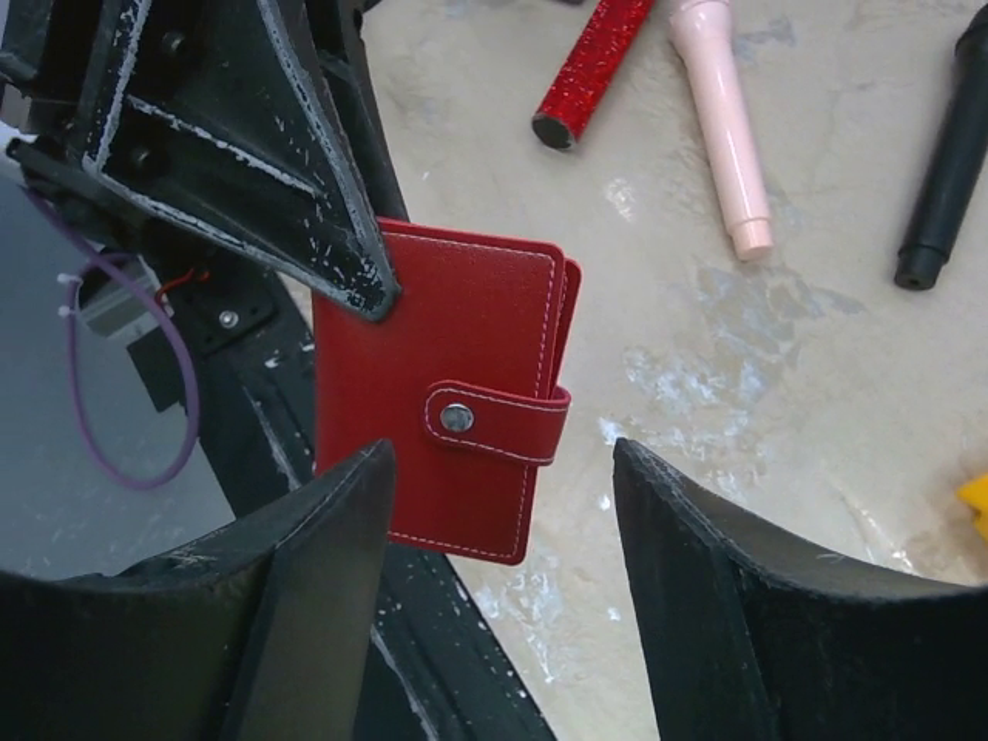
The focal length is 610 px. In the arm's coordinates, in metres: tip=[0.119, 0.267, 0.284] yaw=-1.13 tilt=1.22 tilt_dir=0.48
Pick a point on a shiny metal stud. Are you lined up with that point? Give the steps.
Shiny metal stud: at (457, 417)
Spot straight below the gripper: (515, 478)
Error right in the picture ≈ -0.015 m
Error up in the picture ≈ 0.015 m
Picture right, in the arm's axes = (cos(yaw), sin(yaw)) = (cos(-1.13), sin(-1.13)) = (0.427, -0.904)
Picture up, in the arm's axes = (-sin(yaw), cos(yaw)) = (0.904, 0.427)
Move = error right × picture right + error up × picture up = -0.015 × (0.427, -0.904) + 0.015 × (0.904, 0.427) = (0.007, 0.020) m
New position = tip + move = (0.119, 0.267) + (0.007, 0.020) = (0.126, 0.287) m
Length of the move = √(0.007² + 0.020²) = 0.021 m
Lined up (within 0.02 m)? 0.021 ≥ 0.02, so no
